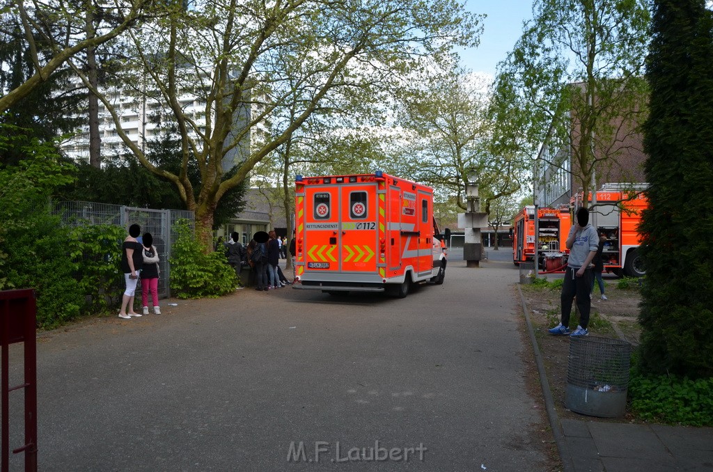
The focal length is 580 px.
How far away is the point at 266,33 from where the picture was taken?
13.9 m

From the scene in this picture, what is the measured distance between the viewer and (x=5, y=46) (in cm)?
1731

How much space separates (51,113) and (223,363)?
17.6 metres

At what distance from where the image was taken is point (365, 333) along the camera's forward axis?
9430 mm

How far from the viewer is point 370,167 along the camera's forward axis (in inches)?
843

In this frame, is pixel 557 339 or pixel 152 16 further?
pixel 152 16

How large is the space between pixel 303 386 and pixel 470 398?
5.67 feet

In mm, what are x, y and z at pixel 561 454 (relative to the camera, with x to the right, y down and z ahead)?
(1505, 1608, 4238)

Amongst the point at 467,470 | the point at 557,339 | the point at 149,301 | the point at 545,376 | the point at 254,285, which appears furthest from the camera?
the point at 254,285

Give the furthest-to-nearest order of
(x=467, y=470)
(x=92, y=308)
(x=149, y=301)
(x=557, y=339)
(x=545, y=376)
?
(x=149, y=301), (x=92, y=308), (x=557, y=339), (x=545, y=376), (x=467, y=470)

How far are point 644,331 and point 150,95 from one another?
15771mm

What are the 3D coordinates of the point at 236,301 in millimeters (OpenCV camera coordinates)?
(-2841, 1557, 13656)

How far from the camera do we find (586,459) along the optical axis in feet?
13.5

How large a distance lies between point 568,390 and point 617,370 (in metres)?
0.48

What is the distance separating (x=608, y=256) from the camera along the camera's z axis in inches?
840

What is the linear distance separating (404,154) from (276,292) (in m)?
20.1

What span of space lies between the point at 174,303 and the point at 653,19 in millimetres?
10882

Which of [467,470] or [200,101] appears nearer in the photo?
[467,470]

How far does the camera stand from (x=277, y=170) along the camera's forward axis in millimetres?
32219

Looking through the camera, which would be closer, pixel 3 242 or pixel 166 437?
pixel 166 437

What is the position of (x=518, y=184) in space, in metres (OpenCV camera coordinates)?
(9.92, -3.14, 35.38)

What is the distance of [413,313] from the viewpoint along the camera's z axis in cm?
1179

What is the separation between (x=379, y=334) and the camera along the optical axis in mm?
9289
